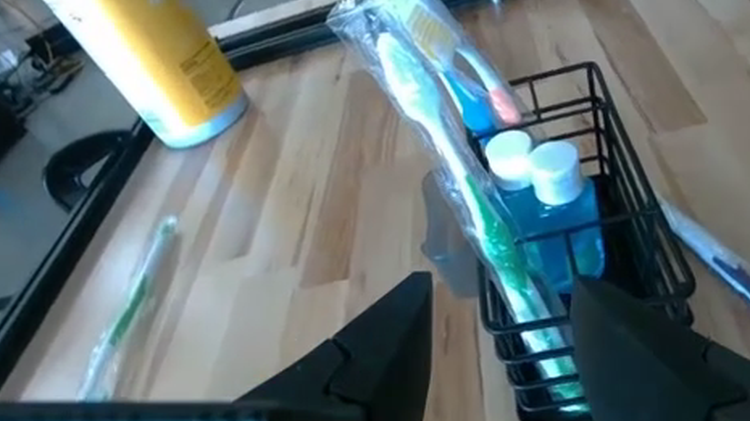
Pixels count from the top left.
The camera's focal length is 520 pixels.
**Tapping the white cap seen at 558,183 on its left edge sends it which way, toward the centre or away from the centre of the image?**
away from the centre

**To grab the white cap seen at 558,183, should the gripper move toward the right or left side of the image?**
right

